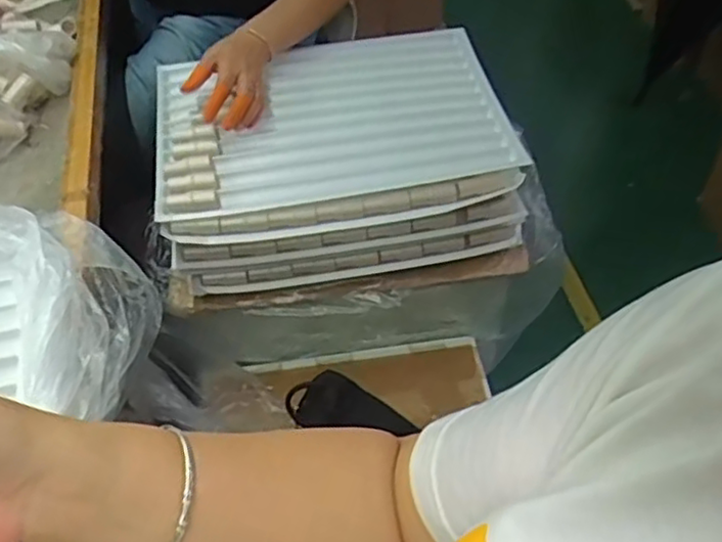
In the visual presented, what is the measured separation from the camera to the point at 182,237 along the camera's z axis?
2.691 feet

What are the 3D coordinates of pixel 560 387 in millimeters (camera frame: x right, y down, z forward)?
(80, 46, 273)

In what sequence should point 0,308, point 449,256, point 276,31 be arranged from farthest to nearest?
point 276,31 > point 449,256 > point 0,308

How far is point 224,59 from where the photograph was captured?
0.875m

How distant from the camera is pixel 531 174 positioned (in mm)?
997

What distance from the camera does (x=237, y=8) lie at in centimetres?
126.6

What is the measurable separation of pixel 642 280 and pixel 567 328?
17.67 inches

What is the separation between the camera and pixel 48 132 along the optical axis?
2.704ft

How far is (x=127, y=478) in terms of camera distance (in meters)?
0.297

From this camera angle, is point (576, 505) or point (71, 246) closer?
point (576, 505)

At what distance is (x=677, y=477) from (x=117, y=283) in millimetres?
552

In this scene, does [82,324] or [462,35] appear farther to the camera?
[462,35]

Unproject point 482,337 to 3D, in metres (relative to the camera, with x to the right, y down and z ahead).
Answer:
(0.189, 0.105, 1.069)

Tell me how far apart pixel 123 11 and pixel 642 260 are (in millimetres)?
1211

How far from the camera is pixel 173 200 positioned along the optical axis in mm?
806

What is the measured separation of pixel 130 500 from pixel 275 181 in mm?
590

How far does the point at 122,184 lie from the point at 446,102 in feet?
1.719

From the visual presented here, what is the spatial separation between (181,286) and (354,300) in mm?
237

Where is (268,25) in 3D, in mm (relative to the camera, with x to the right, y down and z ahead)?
(-172, -458, 1274)

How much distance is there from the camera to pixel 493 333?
106.8 cm

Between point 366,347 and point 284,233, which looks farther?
point 366,347

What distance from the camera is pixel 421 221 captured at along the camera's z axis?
0.859 meters

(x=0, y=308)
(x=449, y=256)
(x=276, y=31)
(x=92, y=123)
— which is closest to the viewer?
(x=0, y=308)
